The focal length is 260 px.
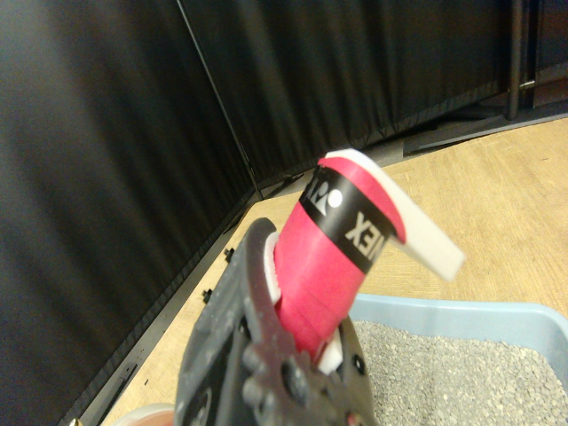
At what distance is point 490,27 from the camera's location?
461mm

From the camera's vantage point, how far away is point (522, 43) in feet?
1.470

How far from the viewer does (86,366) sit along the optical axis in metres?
0.408
